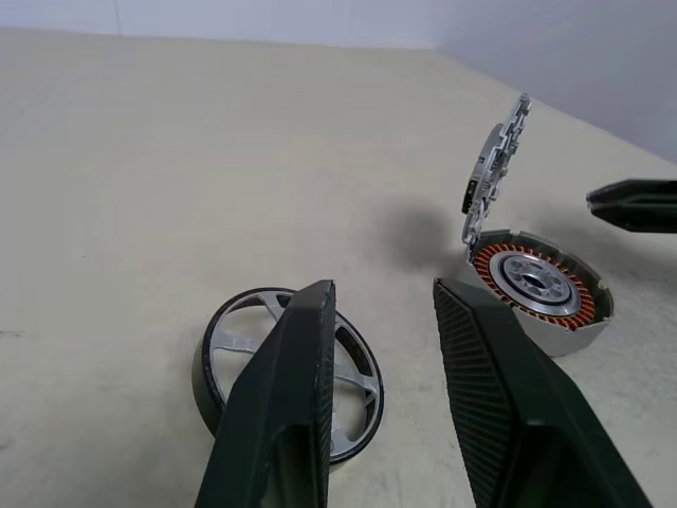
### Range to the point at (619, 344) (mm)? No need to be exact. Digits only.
257

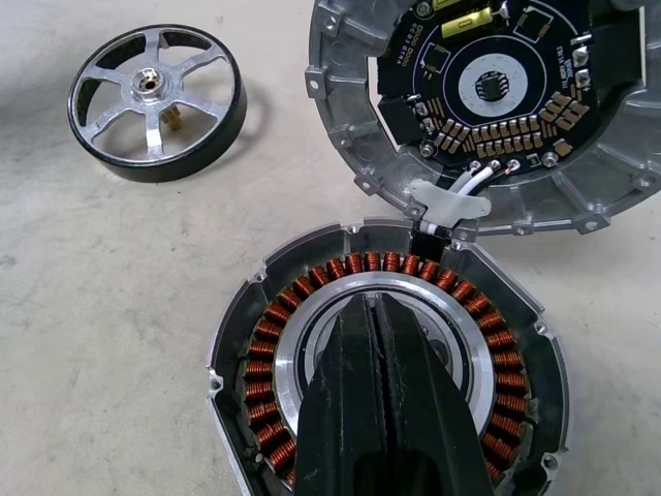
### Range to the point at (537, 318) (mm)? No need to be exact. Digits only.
111

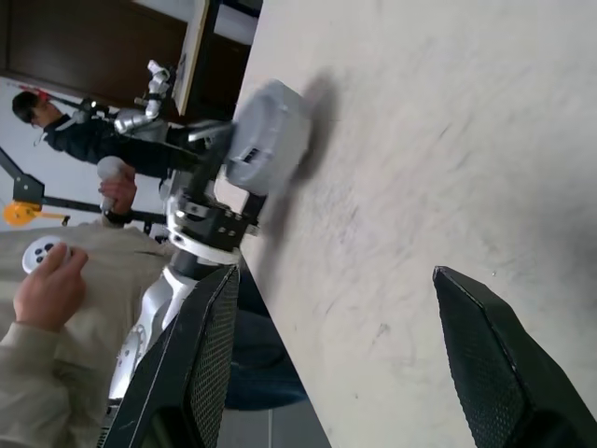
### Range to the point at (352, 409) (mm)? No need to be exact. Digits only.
210

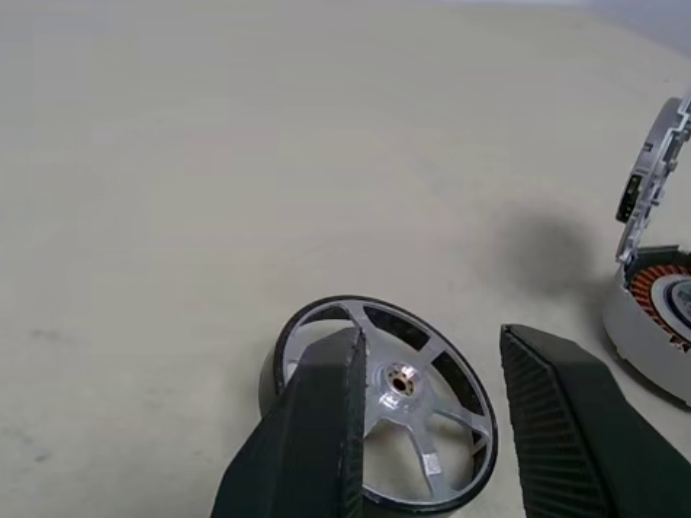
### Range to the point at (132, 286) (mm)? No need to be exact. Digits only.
240

